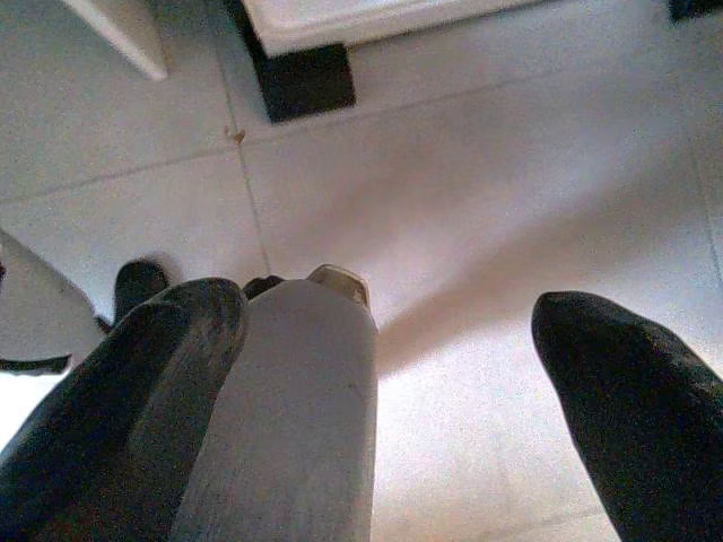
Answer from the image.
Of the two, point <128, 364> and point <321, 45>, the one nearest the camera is point <128, 364>.
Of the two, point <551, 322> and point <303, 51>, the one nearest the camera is point <551, 322>.
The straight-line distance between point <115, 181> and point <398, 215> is 13.8 in.
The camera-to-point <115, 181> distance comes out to 22.1 in.
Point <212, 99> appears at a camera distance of 21.5 in.
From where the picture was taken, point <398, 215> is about 22.3 in away.
